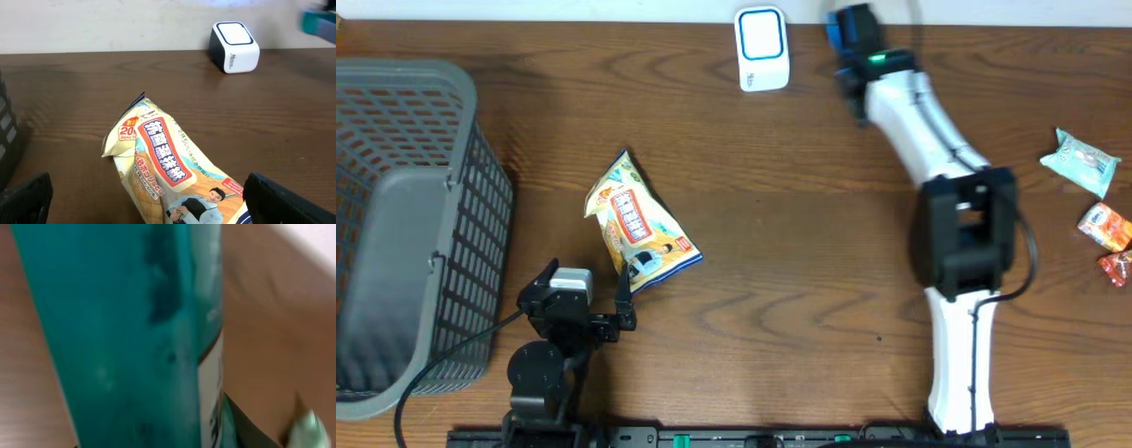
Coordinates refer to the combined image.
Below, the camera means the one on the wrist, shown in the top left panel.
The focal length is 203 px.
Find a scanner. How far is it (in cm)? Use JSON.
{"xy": [233, 46], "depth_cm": 44.5}
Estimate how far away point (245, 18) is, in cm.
54.7
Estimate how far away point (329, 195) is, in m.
0.243
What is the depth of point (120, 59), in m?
0.529
